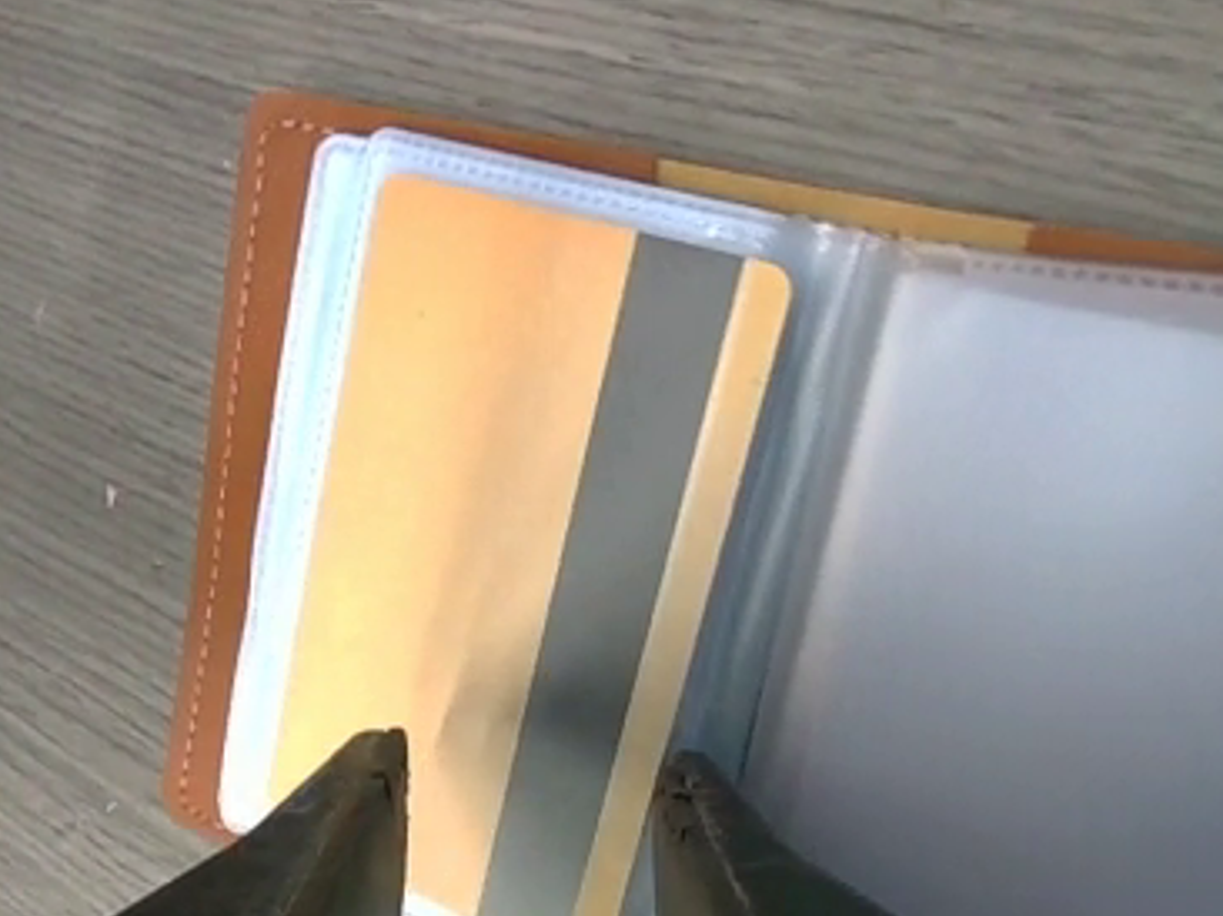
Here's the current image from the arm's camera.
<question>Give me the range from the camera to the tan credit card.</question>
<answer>147 mm.</answer>
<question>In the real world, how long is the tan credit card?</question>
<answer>83 mm.</answer>
